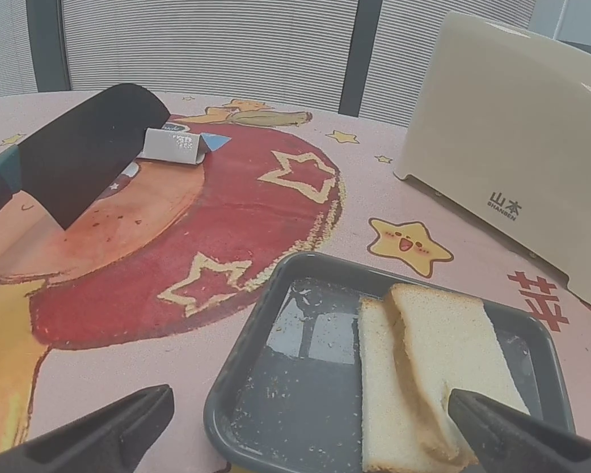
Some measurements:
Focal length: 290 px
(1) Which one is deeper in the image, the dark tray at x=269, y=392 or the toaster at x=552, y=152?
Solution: the toaster
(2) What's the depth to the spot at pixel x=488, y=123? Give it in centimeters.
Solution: 19.6 cm
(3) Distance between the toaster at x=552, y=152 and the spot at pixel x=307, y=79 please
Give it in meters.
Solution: 1.097 m
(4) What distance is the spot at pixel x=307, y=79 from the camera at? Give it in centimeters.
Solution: 109.6 cm
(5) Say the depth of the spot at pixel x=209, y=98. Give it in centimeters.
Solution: 45.3 cm
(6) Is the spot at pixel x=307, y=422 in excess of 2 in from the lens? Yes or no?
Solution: yes
